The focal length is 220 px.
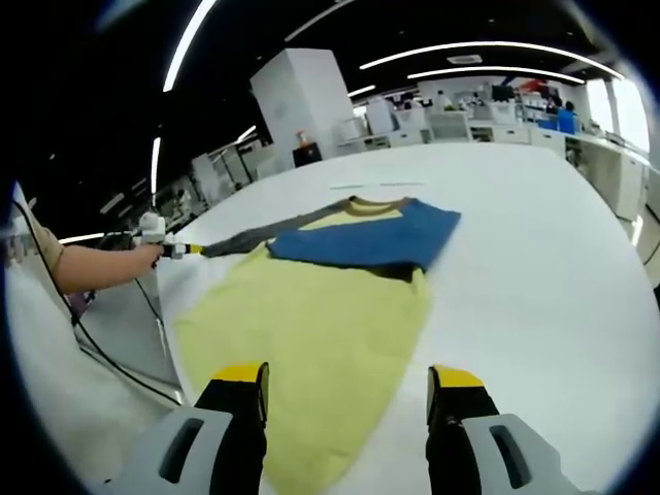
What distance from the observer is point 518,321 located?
0.425 feet

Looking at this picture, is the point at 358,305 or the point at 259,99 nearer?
the point at 358,305

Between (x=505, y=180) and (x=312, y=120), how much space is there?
2.801 metres

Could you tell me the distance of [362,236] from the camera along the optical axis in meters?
0.306

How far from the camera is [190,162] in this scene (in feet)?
12.927

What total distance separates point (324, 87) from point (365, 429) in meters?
3.516

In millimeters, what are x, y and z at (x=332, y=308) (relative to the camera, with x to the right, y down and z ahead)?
(-9, 45, 217)

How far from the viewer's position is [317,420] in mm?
126

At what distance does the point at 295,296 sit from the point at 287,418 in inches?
5.70

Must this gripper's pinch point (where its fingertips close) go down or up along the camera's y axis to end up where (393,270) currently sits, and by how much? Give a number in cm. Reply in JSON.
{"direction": "up", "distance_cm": 4.8}

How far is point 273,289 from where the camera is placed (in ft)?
0.922

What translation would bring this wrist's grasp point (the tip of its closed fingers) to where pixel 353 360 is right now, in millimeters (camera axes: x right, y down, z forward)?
(-2, 20, 33)

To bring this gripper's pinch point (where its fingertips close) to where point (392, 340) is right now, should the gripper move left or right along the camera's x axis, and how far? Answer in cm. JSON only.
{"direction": "right", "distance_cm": 3.0}

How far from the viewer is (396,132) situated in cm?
202.8

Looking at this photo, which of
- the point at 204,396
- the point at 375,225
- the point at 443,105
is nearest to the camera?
the point at 204,396

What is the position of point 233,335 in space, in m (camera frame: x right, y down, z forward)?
(-0.128, 0.085, 0.228)

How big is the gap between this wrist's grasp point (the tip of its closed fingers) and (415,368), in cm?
4.7

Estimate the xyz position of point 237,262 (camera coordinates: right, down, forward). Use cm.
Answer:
(-20.4, -0.4, 39.8)

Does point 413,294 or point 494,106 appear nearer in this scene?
point 413,294

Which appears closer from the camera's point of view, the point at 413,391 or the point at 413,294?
the point at 413,391

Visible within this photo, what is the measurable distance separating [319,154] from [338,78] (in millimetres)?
1464

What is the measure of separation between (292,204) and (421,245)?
471mm

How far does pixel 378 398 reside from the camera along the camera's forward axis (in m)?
0.128

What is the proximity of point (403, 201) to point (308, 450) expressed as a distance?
372 mm

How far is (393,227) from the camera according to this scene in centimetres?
30.1

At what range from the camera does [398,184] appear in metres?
0.473

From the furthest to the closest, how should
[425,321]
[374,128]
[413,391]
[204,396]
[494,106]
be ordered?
1. [374,128]
2. [494,106]
3. [425,321]
4. [413,391]
5. [204,396]
